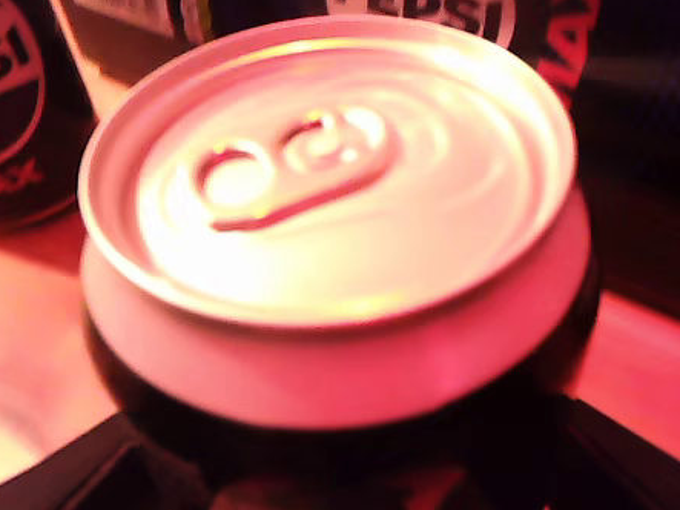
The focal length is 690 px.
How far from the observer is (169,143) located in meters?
0.089

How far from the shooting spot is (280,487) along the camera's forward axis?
7.3 centimetres

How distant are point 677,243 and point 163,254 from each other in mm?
143

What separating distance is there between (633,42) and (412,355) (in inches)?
4.59

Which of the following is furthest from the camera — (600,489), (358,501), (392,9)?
(392,9)

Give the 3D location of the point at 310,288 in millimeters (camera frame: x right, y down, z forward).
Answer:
(-3, 3, 70)

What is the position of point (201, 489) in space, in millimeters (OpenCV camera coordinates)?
(-16, 26, 79)

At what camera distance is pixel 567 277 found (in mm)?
78

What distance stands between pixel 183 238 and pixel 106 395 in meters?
0.134

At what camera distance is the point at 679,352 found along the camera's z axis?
18.6 cm

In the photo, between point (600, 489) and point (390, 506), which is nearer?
point (390, 506)

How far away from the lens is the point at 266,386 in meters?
0.069

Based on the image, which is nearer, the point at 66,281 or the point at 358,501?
the point at 358,501

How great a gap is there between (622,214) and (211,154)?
5.03 inches

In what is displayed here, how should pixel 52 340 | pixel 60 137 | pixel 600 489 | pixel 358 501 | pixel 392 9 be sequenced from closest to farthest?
pixel 358 501 → pixel 600 489 → pixel 392 9 → pixel 52 340 → pixel 60 137

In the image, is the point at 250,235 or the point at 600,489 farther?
the point at 600,489

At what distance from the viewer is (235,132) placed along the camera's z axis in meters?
0.089

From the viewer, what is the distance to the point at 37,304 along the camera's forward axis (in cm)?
22.2

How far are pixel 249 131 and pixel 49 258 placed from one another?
0.560 ft

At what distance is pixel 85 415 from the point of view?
7.53 inches

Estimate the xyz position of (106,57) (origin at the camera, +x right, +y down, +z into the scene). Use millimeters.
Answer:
(-99, -84, 299)

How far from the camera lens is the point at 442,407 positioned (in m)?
0.069

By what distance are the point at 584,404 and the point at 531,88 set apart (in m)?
0.058
